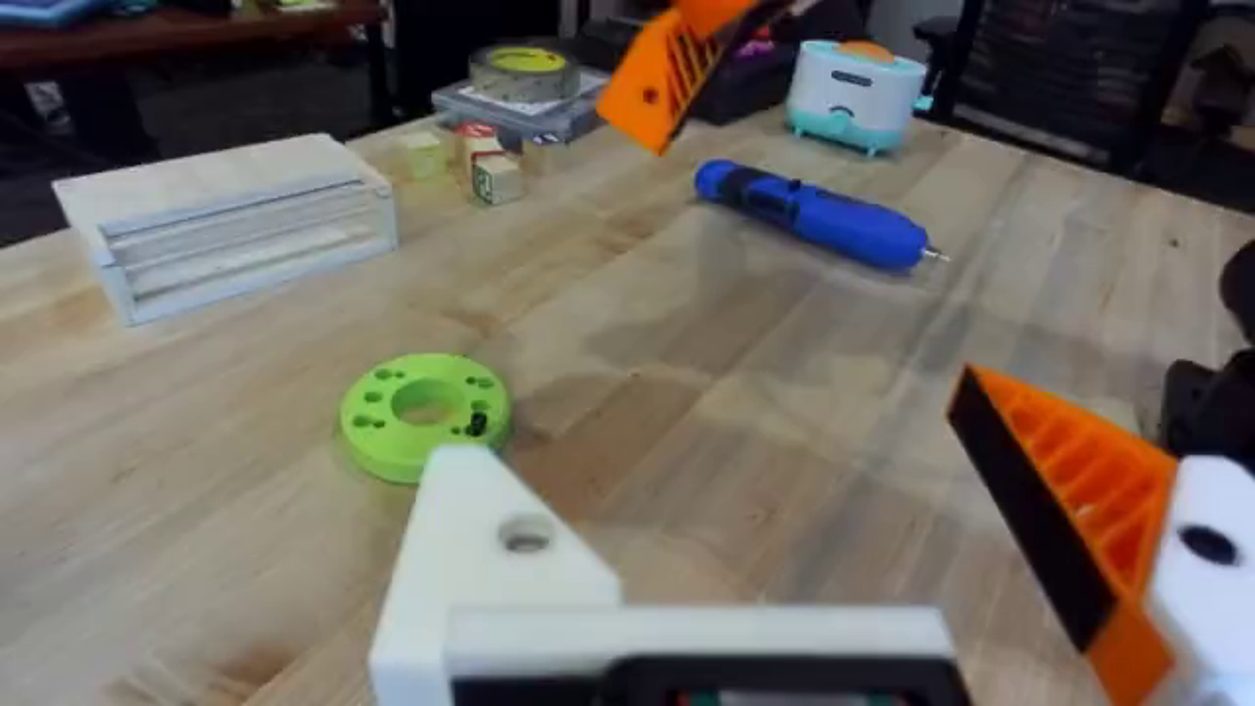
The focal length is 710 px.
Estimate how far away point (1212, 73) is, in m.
1.432
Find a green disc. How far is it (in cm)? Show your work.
Position in the image: (428, 401)
Edges: (347, 444), (499, 381)
Size in pixels = sqrt((499 - 347)^2 + (444 - 381)^2) = 165 px
Real size ≈ 8.7 cm
Distance from the camera = focal length * real size / size in pixels = 710 * 8.7 / 165 = 37.4 cm
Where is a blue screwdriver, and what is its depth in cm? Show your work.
Position in the image: (859, 228)
Edges: (697, 176), (948, 260)
Size in pixels = sqrt((948 - 697)^2 + (260 - 176)^2) = 265 px
Real size ≈ 22.7 cm
Distance from the camera = focal length * real size / size in pixels = 710 * 22.7 / 265 = 60.8 cm
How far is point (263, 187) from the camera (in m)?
0.485
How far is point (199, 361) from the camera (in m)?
0.423
